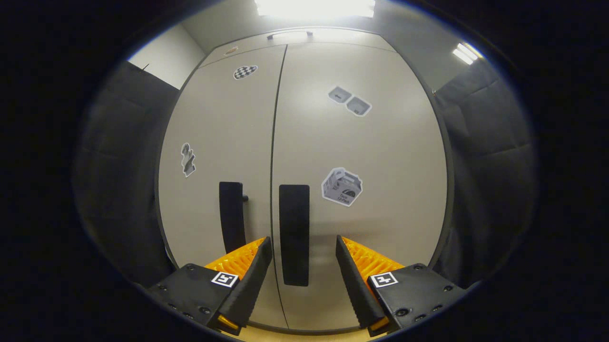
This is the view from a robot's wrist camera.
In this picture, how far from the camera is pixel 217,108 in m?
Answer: About 0.199 metres from the camera.
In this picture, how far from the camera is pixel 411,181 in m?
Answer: About 0.163 metres from the camera.
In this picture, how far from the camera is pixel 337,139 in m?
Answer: About 0.178 metres from the camera.
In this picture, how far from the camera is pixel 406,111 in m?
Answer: About 0.172 metres from the camera.
